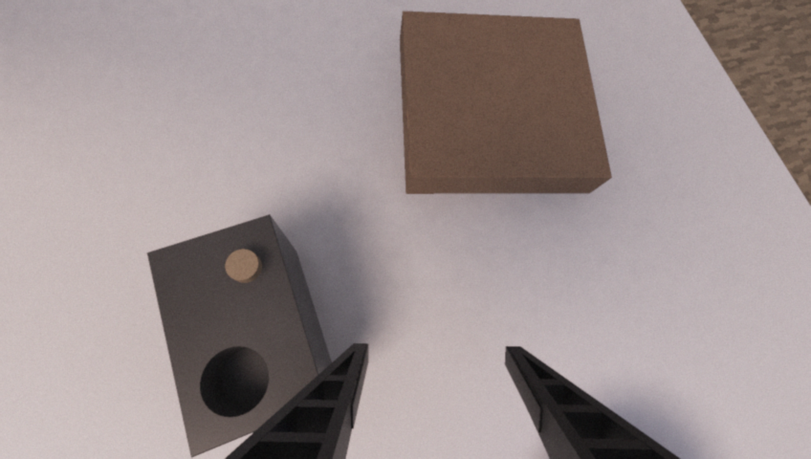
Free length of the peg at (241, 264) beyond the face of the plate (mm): 7
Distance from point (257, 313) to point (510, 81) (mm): 220
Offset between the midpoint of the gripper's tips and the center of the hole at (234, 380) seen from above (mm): 79
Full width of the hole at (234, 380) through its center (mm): 28
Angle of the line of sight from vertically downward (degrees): 18
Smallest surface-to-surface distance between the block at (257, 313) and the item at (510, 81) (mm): 83
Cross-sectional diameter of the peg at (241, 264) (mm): 14
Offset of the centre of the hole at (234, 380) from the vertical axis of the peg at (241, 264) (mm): 48
